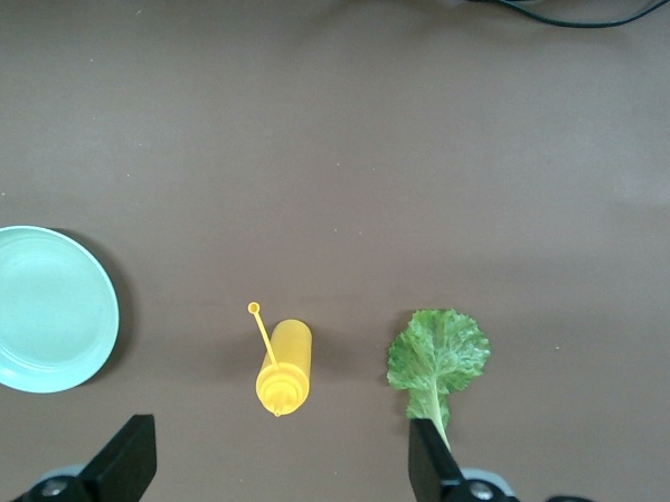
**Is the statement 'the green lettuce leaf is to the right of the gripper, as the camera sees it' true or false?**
True.

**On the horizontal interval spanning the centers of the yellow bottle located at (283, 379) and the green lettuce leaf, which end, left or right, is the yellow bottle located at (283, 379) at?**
Left.

